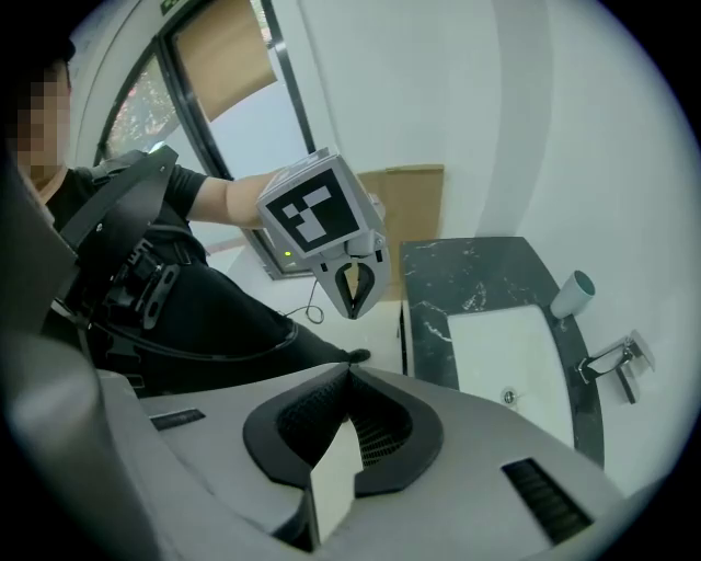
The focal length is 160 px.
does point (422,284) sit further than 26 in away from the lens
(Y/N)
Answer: N
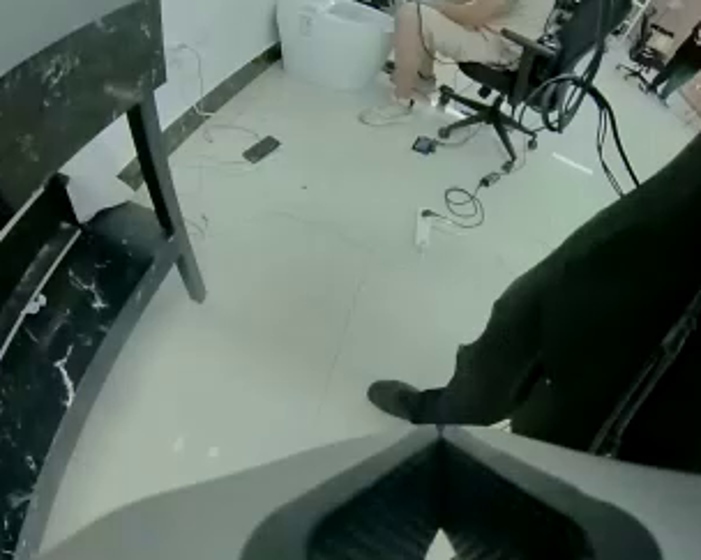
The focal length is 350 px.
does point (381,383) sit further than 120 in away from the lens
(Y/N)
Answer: N
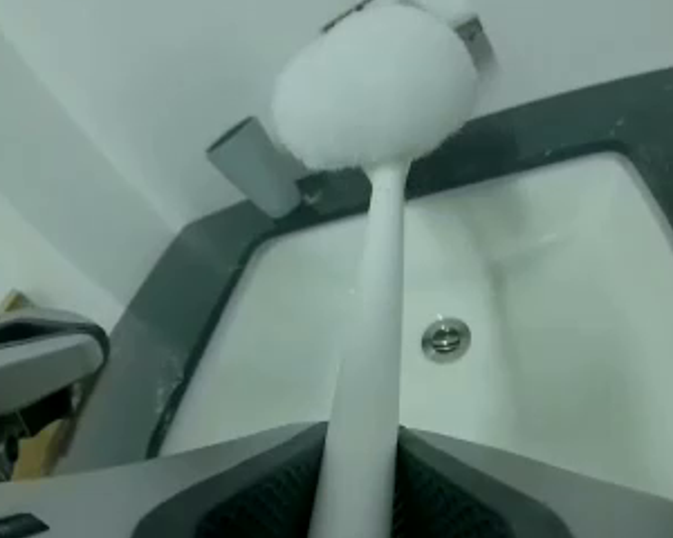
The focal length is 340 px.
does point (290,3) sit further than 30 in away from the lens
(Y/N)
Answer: N
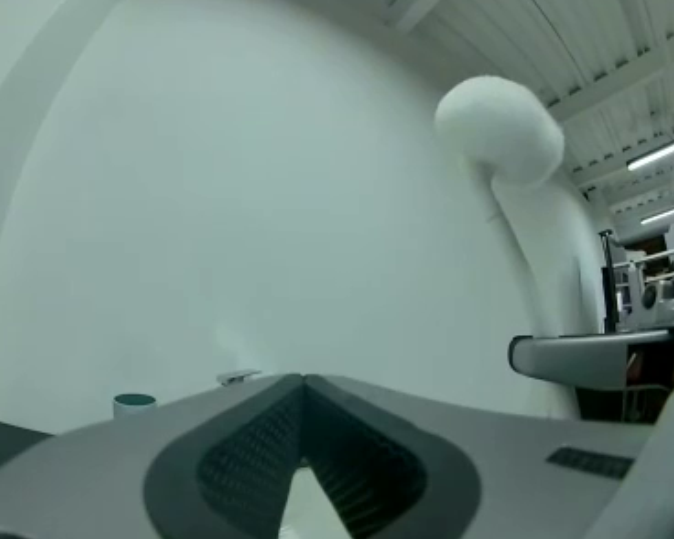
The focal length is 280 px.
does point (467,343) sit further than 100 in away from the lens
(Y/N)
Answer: N
